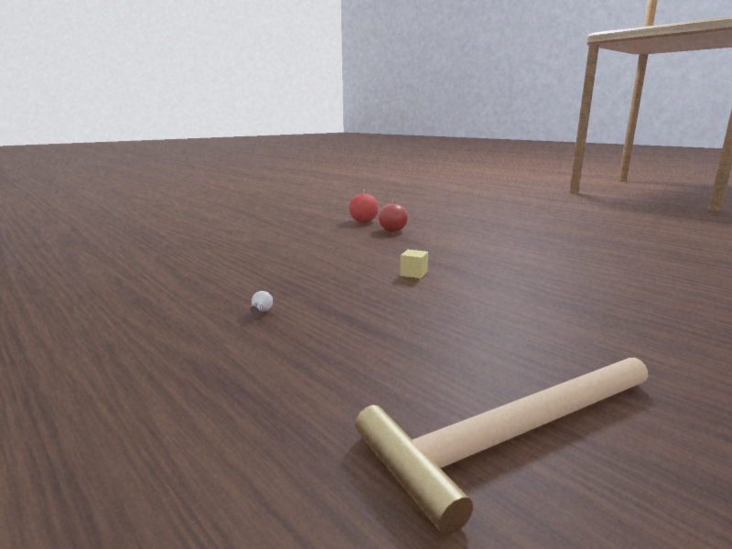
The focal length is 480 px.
<question>Can you tell how far the hammer at x=479, y=437 is from the camera, in metres?</question>
<answer>0.353 m</answer>
<question>How far from the camera would you say the block at x=414, y=263 is, in metres?</question>
<answer>0.745 m</answer>
<question>Which is the closer of the two, the point at x=440, y=389 or the bulb at x=261, y=302?</question>
<answer>the point at x=440, y=389</answer>
<question>Work out whether the point at x=538, y=385 or the point at x=538, y=530 is the more distant one.</question>
<answer>the point at x=538, y=385</answer>
<question>How far does the point at x=587, y=377 lie from the point of view of this shot, in metres?</question>
<answer>0.421 m</answer>
<question>What's the difference between how far the point at x=373, y=199 is and how far the point at x=467, y=474 is from the camera, in metres?</question>
<answer>0.765 m</answer>
<question>What's the distance between the hammer at x=479, y=437 and the point at x=573, y=403, in metres?</question>
<answer>0.102 m</answer>
<question>Please tell me the depth of the point at x=573, y=403 as seen from the camera. In metres, please.</question>
<answer>0.399 m</answer>
